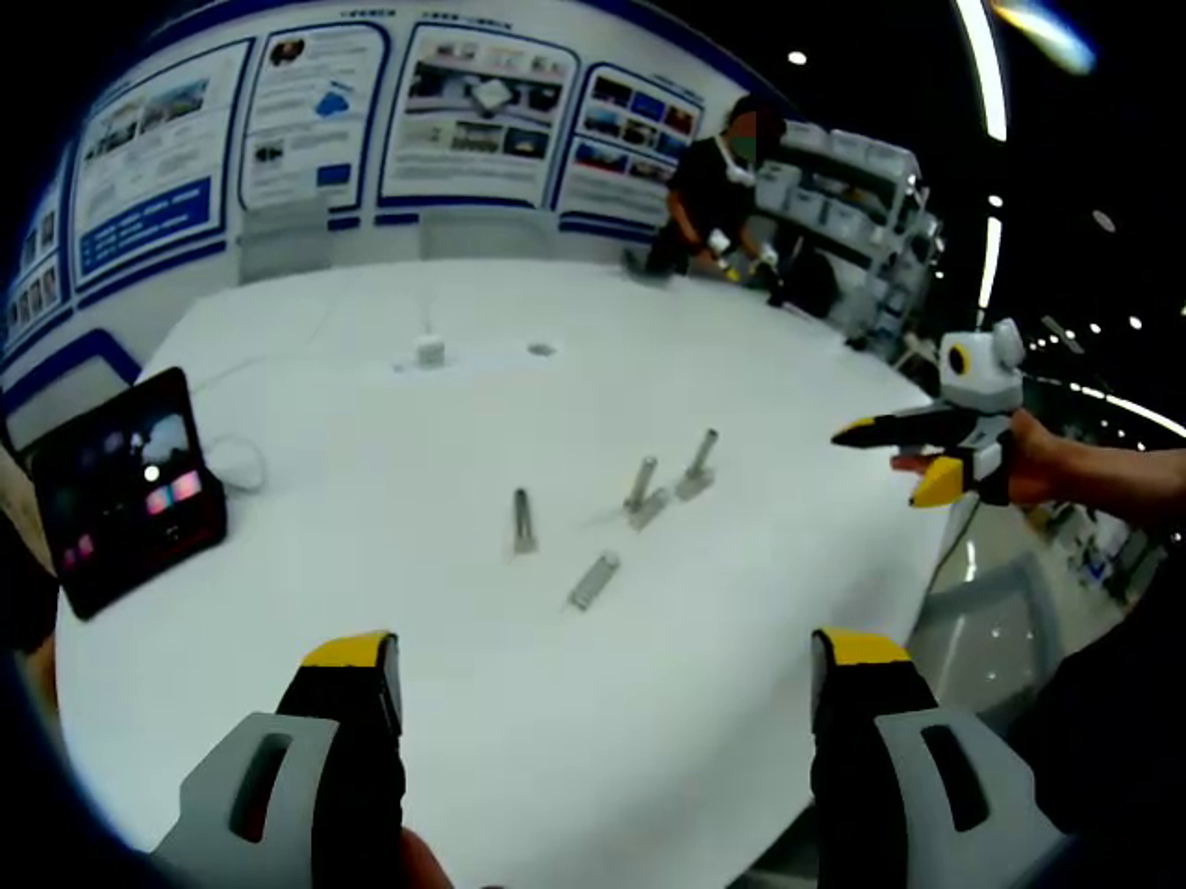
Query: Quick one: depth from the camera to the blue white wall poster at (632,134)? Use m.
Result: 1.841
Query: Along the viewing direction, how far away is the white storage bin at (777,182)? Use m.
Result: 2.083
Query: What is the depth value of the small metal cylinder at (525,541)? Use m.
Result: 0.296
